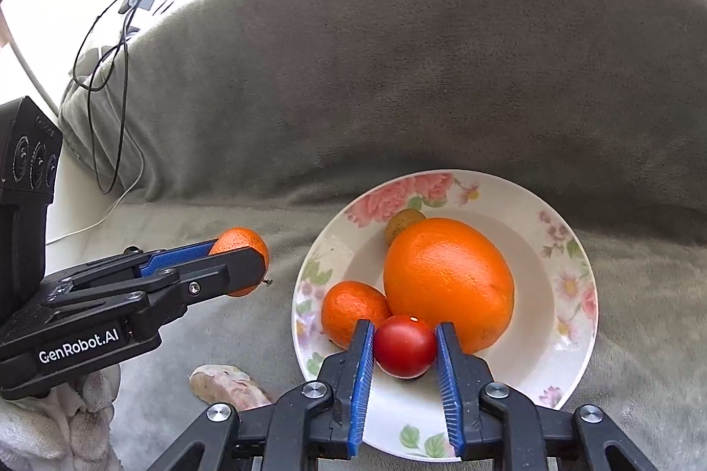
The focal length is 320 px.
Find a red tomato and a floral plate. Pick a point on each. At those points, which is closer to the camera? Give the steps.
Red tomato: pixel (405, 353), depth ≈ 10.9 cm
Floral plate: pixel (563, 240), depth ≈ 17.4 cm
Comparison: 10.9 < 17.4
Closer: red tomato
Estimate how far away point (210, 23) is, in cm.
13.6
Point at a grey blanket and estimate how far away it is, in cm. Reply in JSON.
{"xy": [451, 81], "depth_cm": 15.8}
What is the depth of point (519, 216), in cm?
19.4
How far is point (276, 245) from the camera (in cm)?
24.0
